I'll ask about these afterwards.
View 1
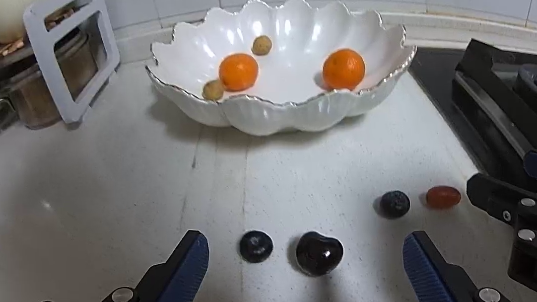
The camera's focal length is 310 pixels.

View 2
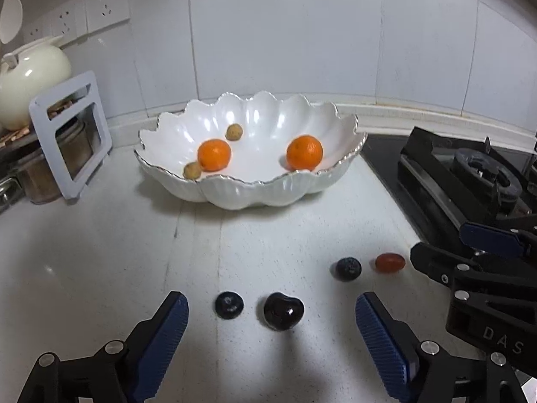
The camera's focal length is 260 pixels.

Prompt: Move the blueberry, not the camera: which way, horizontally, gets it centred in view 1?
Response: left

